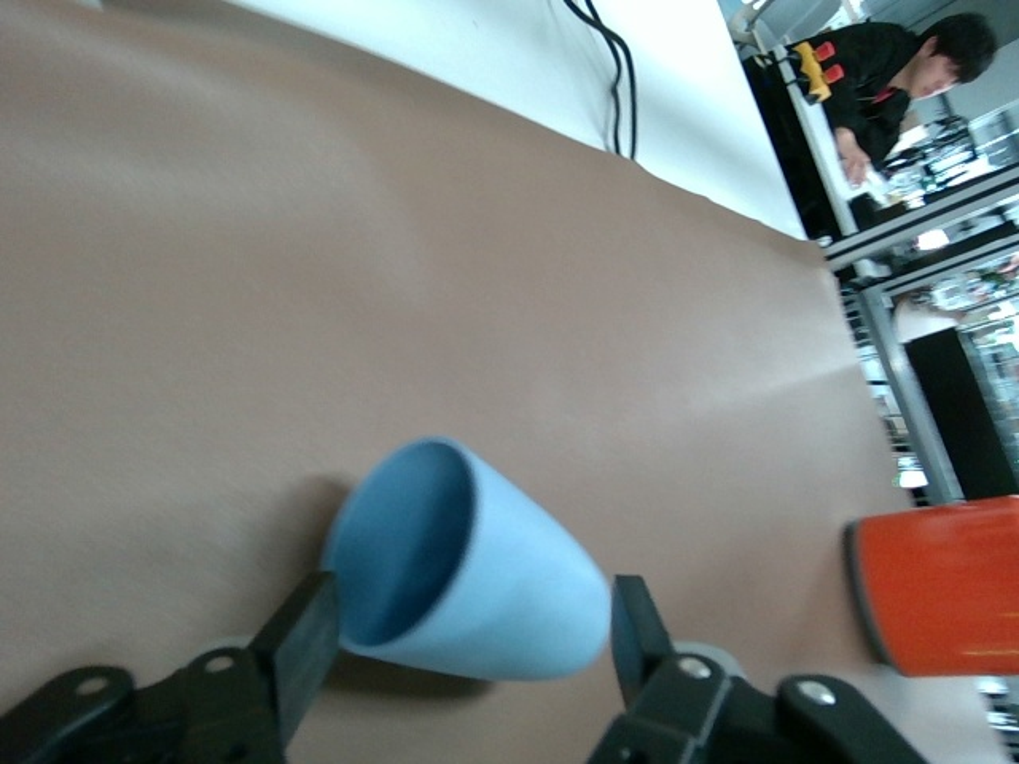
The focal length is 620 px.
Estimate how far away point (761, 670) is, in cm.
46.9
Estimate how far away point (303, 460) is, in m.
0.242
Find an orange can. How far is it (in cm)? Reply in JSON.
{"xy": [932, 572], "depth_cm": 62.9}
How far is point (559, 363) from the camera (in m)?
0.396
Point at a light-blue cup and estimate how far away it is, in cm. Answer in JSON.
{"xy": [462, 580], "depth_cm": 17.6}
